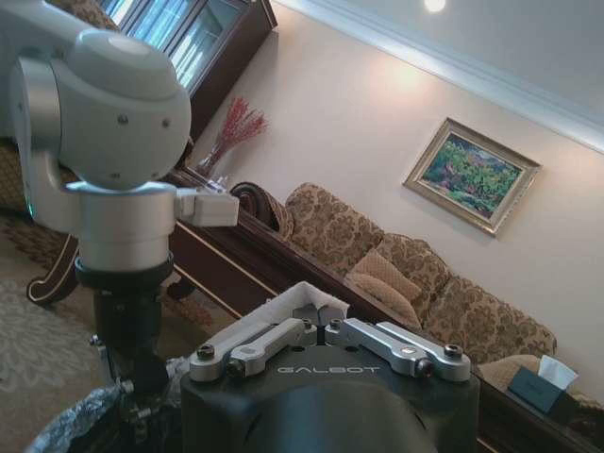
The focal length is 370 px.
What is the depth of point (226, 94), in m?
3.452
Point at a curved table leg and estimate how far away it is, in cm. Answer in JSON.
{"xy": [49, 288], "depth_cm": 100.0}
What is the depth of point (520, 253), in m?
2.736
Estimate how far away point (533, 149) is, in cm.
283.6
